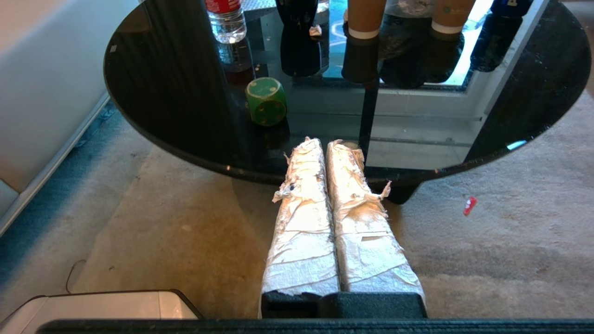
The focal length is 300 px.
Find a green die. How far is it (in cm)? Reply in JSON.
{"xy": [265, 101], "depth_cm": 39.9}
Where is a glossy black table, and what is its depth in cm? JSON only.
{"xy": [533, 93], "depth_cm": 45.0}
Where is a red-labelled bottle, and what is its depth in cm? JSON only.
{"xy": [225, 19], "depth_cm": 55.4}
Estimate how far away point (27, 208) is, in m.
0.919
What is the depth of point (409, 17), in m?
0.598
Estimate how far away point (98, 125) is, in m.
1.139
